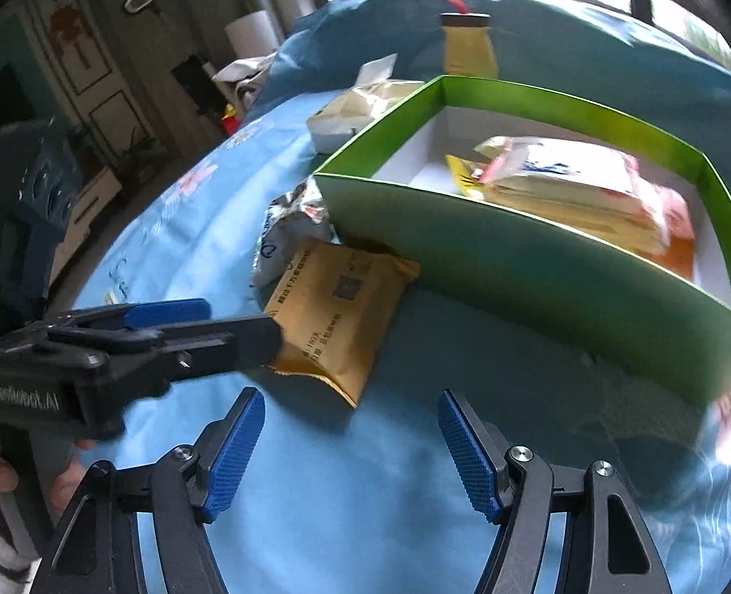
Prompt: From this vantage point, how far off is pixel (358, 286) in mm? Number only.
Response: 158

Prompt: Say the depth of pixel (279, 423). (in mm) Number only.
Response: 145

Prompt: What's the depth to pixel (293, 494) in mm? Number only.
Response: 121

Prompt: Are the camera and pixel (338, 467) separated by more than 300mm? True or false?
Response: false

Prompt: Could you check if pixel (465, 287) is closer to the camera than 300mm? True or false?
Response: true

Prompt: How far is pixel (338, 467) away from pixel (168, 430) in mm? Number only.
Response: 111

